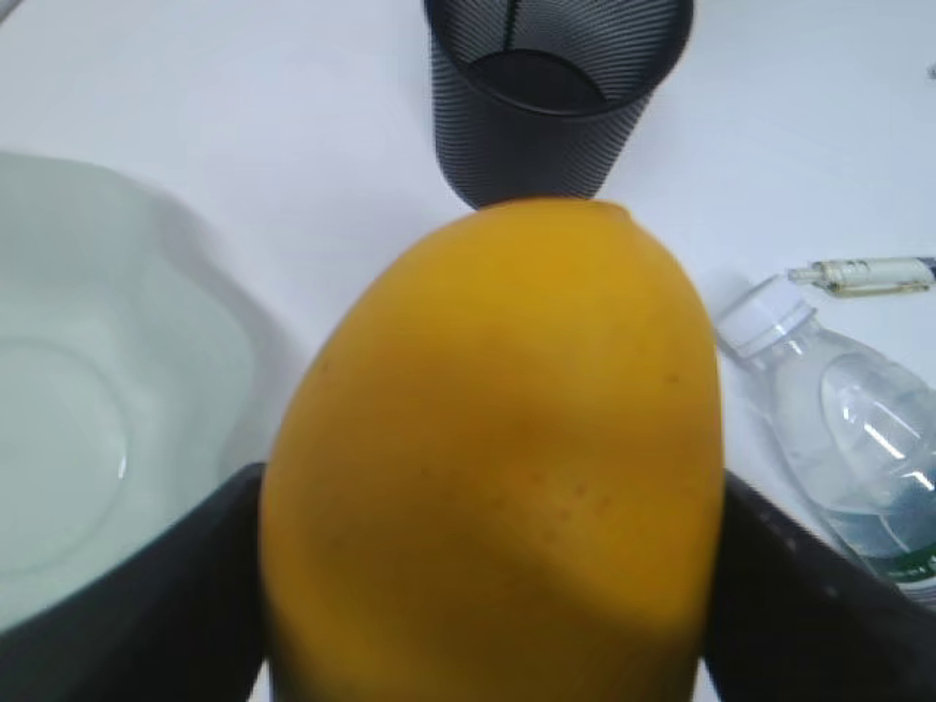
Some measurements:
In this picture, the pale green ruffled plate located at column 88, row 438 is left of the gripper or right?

left

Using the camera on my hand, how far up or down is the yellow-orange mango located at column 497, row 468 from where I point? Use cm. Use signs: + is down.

-3.0

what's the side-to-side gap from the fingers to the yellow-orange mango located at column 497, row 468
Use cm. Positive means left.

-0.1

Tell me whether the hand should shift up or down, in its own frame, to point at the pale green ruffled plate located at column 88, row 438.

down

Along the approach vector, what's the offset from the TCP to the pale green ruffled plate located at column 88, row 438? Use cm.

14.1

